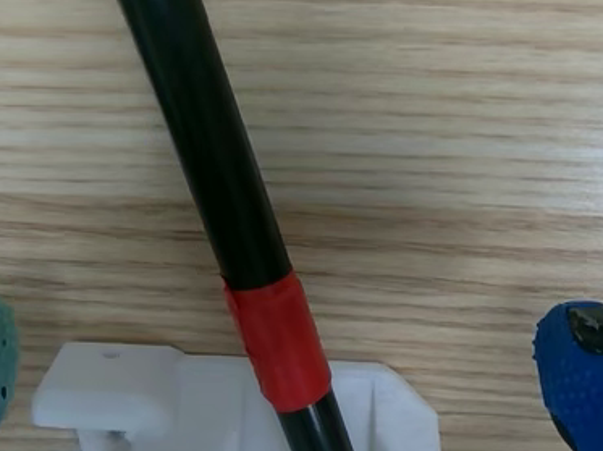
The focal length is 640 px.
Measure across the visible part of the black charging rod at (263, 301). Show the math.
Actual size: about 1.3 cm
Edge pixels: (233, 313), (301, 287)
Size in the image = sqrt((301 - 233)^2 + (313 - 287)^2) = 73 px
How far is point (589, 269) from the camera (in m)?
0.143
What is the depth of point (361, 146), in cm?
12.9
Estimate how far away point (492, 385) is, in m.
0.161
